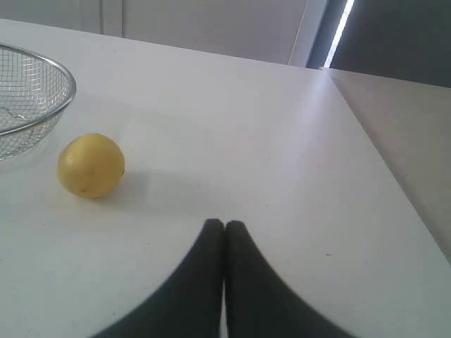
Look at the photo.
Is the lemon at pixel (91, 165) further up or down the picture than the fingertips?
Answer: The lemon at pixel (91, 165) is further up in the picture.
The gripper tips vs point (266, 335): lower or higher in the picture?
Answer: The gripper tips are higher in the picture.
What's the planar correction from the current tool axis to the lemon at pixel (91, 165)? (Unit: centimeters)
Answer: It's 11.6 cm to the left and 4.6 cm down.
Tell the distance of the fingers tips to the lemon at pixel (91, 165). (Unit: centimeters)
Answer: Around 22.6 cm, I'd say.
